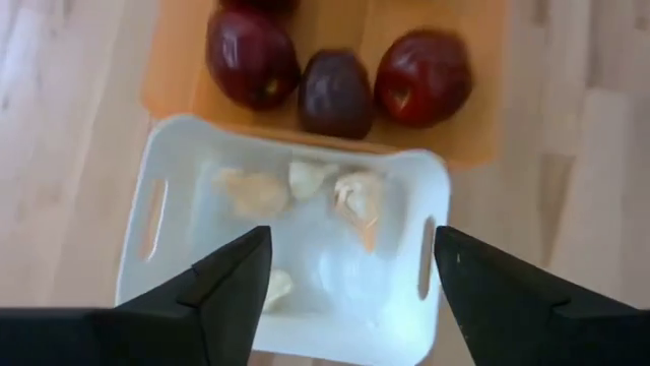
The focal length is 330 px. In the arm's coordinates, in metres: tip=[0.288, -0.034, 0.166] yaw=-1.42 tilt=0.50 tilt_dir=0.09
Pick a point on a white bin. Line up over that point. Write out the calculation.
White bin: at (184, 153)
Spot straight below the gripper: (332, 238)
Error right in the image ≈ -0.107 m
Error up in the image ≈ 0.060 m
Image right, in the arm's axes = (cos(yaw), sin(yaw)) = (cos(-1.42), sin(-1.42)) = (0.150, -0.989)
Image up, in the arm's axes = (-sin(yaw), cos(yaw)) = (0.989, 0.150)
Move = error right × image right + error up × image up = -0.107 × (0.150, -0.989) + 0.060 × (0.989, 0.150) = (0.043, 0.115) m
New position = tip + move = (0.288, -0.034) + (0.043, 0.115) = (0.331, 0.081) m
Distance to move = √(0.043² + 0.115²) = 0.123 m
Lined up already (within 0.02 m)? 0.123 ≥ 0.02, so no
